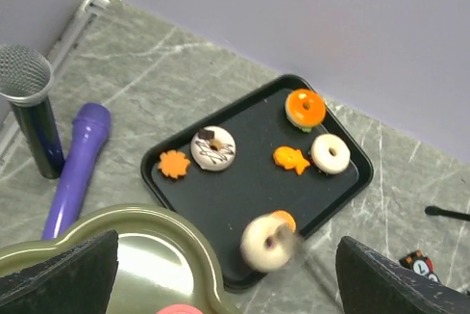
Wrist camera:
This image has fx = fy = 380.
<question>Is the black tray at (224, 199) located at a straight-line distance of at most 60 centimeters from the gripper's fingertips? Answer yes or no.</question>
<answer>Yes.</answer>
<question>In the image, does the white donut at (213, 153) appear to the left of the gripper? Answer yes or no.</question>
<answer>Yes.</answer>
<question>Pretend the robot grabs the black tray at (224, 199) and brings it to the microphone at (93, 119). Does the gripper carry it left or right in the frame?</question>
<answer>Left.</answer>
